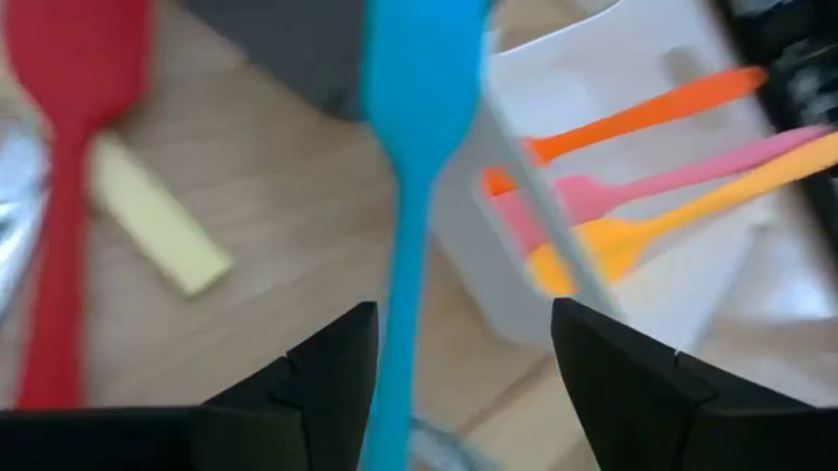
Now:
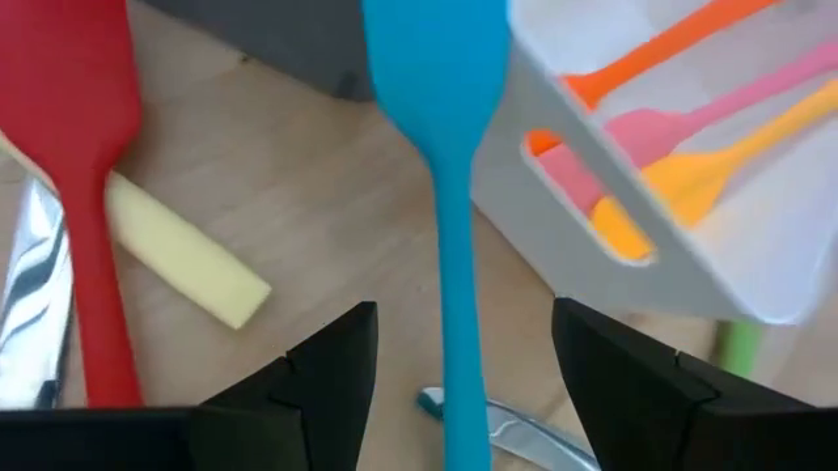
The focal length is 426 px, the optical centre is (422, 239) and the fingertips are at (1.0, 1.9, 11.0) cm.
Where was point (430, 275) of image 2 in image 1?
[378, 282]
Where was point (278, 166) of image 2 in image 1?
[255, 159]
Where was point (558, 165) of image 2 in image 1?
[511, 209]
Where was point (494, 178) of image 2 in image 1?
[450, 207]
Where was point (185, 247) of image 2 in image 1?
[157, 211]
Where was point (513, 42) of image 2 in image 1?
[483, 87]
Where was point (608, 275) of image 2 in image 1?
[535, 306]
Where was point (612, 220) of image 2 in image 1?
[548, 265]
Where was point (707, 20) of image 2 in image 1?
[646, 114]
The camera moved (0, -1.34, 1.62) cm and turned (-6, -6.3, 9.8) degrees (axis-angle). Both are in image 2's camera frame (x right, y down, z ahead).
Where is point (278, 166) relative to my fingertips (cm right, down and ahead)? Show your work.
Same point in image 1: (255, 159)
Lens distortion: small
With the camera's turn undone = (255, 159) rotated by (6, 6.3, -9.8) degrees = (289, 141)
Shift in y = 141 − 166 = -25 px
Pixels from centre = 141 − 239 = -98 px
Depth = (focal length × move down − pixels from centre × move ahead) ÷ shift = (426 × (-1.34) − (-98) × 1.62) ÷ (-25) = (-570.84 − (-158.76)) ÷ (-25) = -412.08 ÷ (-25) = 16.5 cm
Right of the camera = (x − centre x) × depth ÷ focal length = (278 − 422) × 16.5 ÷ 426 = -5.6 cm
Down from the camera = (y − centre y) × depth ÷ focal length = (166 − 239) × 16.5 ÷ 426 = -2.8 cm
From the fingertips = (right, down, depth) − fingertips = (-5.6, -2.8, 16.5) − (1.0, 1.9, 11.0) = (-6.6, -4.7, 5.5) cm
Between the fingers? no
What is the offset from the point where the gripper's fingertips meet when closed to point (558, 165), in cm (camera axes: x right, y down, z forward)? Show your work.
Same point in image 1: (511, 209)
Lens distortion: small
With the camera's turn undone = (511, 209) rotated by (6, 6.3, -9.8) degrees = (552, 143)
Shift in y = 143 − 165 = -22 px
Pixels from centre = 143 − 239 = -96 px
Depth = (focal length × move down − pixels from centre × move ahead) ÷ shift = (426 × (-1.34) − (-96) × 1.62) ÷ (-22) = (-570.84 − (-155.52)) ÷ (-22) = -415.32 ÷ (-22) = 18.9 cm
Right of the camera = (x − centre x) × depth ÷ focal length = (558 − 422) × 18.9 ÷ 426 = 6.0 cm
Down from the camera = (y − centre y) × depth ÷ focal length = (165 − 239) × 18.9 ÷ 426 = -3.3 cm
From the fingertips = (right, down, depth) − fingertips = (6.0, -3.3, 18.9) − (1.0, 1.9, 11.0) = (5.0, -5.2, 7.9) cm
Between the fingers? no
